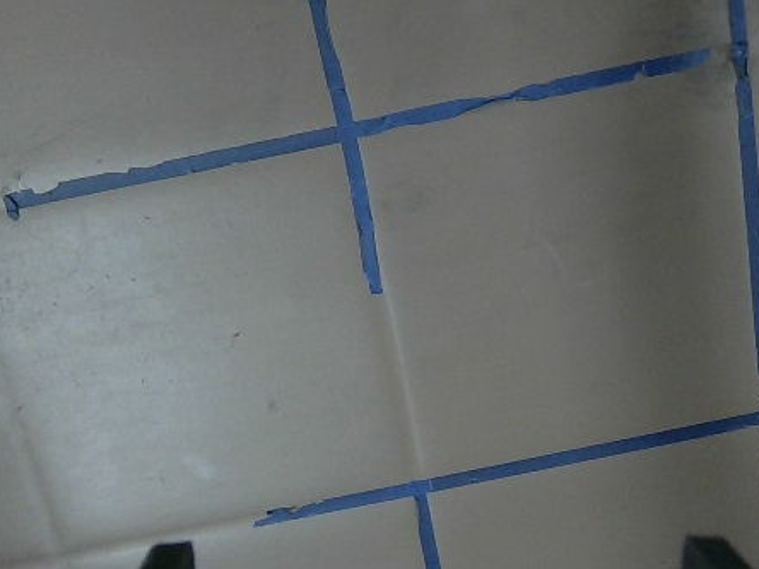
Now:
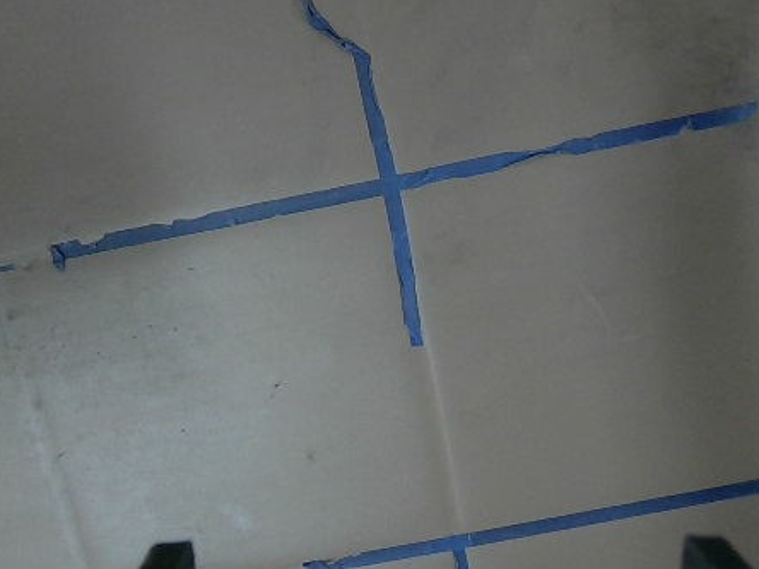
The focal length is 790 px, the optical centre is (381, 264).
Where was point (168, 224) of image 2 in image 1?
[124, 172]
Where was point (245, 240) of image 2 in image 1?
[202, 188]
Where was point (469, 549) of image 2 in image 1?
[430, 494]
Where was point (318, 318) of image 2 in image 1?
[277, 267]
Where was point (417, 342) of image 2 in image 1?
[377, 290]
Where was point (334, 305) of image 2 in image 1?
[293, 253]
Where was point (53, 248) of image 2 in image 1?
[7, 198]
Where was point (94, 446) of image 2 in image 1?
[54, 398]
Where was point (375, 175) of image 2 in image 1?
[332, 122]
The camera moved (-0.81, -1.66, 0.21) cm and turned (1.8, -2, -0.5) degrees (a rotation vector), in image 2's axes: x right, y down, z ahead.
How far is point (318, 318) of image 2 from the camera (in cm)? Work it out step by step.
In image 1: (277, 267)
Lens distortion: small
Without the rotation = (277, 267) rotated by (-1.8, 2, 0.5) degrees = (305, 291)
Disparity in y = 291 - 318 = -27 px
Pixels from centre = 291 - 264 = 27 px
Depth = (focal length * move down - pixels from centre * move ahead) / disparity = (790 * (-1.66) - 27 * 0.21) / (-27) = (-1311.4 - 5.67) / (-27) = -1317.07 / (-27) = 48.8 cm
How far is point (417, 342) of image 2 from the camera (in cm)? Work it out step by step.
In image 1: (377, 290)
Lens distortion: small
Without the rotation = (377, 290) rotated by (-1.8, 2, 0.5) degrees = (404, 315)
Disparity in y = 315 - 342 = -27 px
Pixels from centre = 315 - 264 = 51 px
Depth = (focal length * move down - pixels from centre * move ahead) / disparity = (790 * (-1.66) - 51 * 0.21) / (-27) = (-1311.4 - 10.71) / (-27) = -1322.11 / (-27) = 49.0 cm
